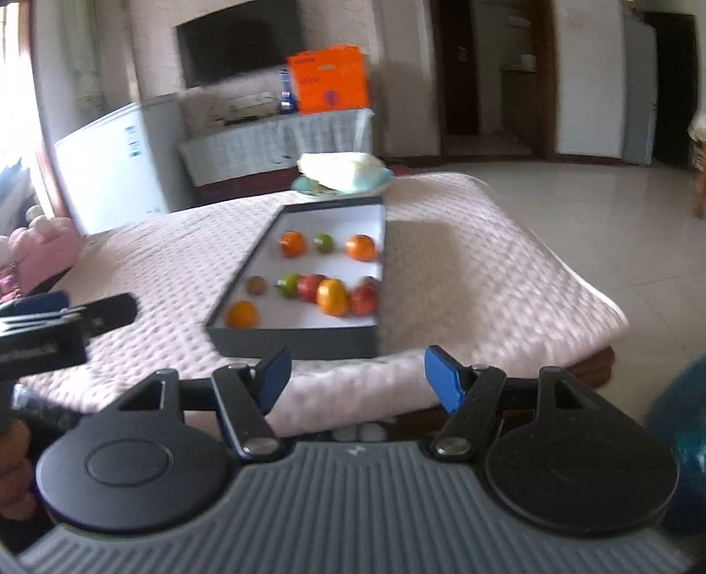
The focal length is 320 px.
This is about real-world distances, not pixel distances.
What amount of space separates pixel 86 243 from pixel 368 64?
199.0 cm

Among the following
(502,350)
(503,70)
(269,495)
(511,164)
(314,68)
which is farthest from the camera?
(503,70)

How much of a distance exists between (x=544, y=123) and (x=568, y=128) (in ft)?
0.706

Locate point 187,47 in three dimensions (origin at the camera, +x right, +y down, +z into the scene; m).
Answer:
(-1.212, -1.591, 1.695)

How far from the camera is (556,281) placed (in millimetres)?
346

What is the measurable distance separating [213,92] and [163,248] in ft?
6.585

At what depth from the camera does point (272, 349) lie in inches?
11.45

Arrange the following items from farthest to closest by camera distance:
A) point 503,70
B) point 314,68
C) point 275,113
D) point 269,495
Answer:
point 503,70, point 275,113, point 314,68, point 269,495

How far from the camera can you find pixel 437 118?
6.955ft

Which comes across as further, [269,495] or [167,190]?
[167,190]

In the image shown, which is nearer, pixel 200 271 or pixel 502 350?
pixel 502 350

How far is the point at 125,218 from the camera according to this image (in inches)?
71.30

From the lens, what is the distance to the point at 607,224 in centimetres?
146.3

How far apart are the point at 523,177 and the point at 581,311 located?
219.1cm

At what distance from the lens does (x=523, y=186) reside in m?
1.960

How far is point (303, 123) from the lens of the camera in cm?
176.5

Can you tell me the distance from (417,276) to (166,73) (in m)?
2.584

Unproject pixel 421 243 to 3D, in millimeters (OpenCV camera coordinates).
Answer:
(90, -39, 461)

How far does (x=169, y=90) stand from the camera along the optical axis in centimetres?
192.1

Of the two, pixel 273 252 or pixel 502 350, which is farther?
pixel 273 252

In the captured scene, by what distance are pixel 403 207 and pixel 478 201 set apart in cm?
14.1

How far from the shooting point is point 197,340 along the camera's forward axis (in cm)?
34.4

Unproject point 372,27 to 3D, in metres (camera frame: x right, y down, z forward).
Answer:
(0.099, -1.647, 1.768)
